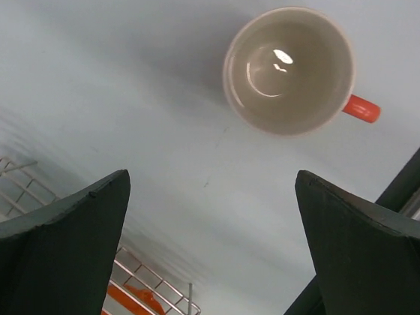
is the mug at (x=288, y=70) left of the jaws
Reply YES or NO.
NO.

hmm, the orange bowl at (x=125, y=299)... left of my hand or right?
left

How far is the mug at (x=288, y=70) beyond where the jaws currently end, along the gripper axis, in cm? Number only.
14.6

